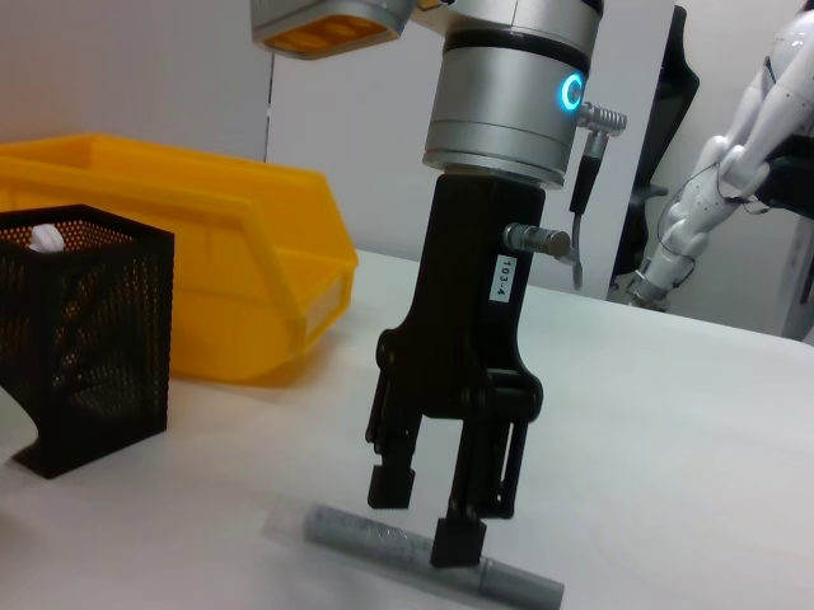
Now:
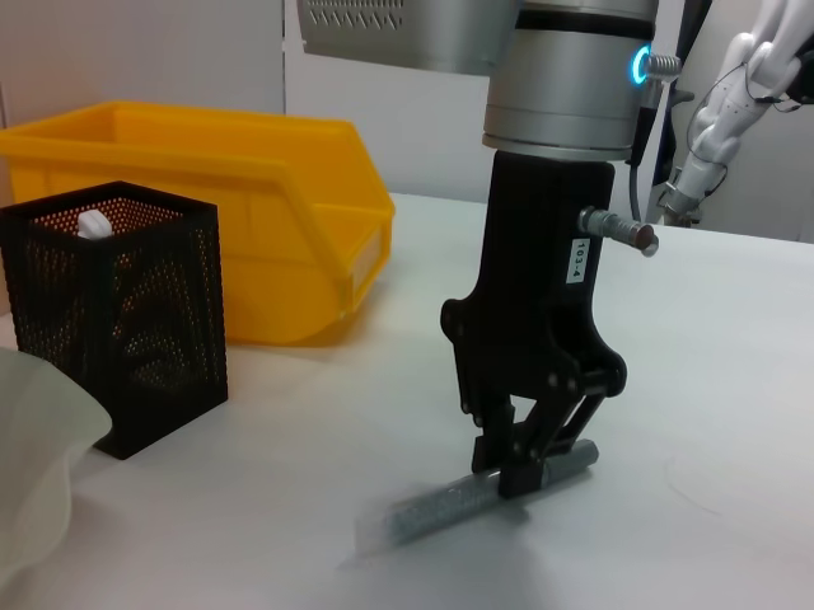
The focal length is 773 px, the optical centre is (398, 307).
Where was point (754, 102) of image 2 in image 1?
[724, 201]
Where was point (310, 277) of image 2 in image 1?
[264, 316]
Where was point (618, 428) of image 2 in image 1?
[552, 490]
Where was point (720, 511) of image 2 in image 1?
[645, 575]
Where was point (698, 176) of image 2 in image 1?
[667, 267]
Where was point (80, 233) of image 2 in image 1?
[32, 245]
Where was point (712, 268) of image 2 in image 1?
[665, 347]
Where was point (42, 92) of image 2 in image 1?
[20, 117]
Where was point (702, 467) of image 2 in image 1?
[633, 531]
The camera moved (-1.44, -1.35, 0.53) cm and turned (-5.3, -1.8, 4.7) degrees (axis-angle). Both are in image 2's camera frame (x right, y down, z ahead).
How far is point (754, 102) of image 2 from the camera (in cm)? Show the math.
In image 1: (724, 201)
Lens distortion: small
With the camera's turn undone = (724, 201) rotated by (5.3, 1.8, -4.7) degrees = (746, 97)
Shift in x = 746 - 754 = -8 px, too small to triangulate
Depth ≈ 174.1 cm
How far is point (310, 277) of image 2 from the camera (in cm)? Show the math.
In image 1: (264, 316)
Lens distortion: small
With the camera's turn undone = (264, 316) rotated by (5.3, 1.8, -4.7) degrees = (287, 255)
Shift in x = 287 - 310 = -23 px
Pixels from centre = 287 - 398 = -111 px
Depth = (focal length * move right - pixels from centre * move ahead) / shift = (773 * (-1.44) - (-111) * 0.53) / (-23) = (-1113.12 - (-58.83)) / (-23) = -1054.29 / (-23) = 45.8 cm
